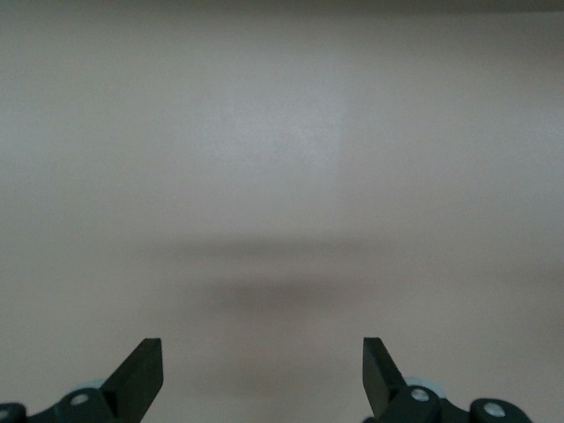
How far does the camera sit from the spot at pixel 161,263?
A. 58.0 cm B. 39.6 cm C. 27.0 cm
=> A.
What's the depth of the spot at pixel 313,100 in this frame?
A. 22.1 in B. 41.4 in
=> A.
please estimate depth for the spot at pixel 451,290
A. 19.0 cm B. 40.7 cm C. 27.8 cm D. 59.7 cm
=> D.
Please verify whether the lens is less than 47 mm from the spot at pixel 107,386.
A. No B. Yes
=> A.
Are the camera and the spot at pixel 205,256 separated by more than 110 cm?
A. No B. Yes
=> A.
